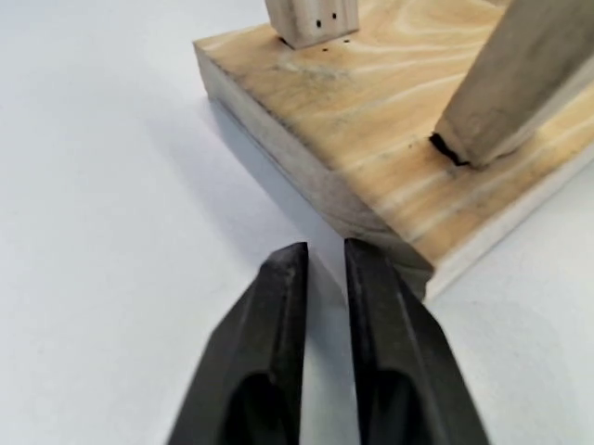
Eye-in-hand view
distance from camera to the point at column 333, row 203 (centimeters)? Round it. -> About 10 cm.
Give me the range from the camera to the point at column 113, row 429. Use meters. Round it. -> About 0.07 m.
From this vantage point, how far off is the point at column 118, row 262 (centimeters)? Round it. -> About 10 cm.
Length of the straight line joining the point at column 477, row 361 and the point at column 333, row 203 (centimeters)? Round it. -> About 6 cm.
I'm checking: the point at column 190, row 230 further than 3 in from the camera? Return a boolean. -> True
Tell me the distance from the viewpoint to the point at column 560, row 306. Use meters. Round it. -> About 0.09 m.
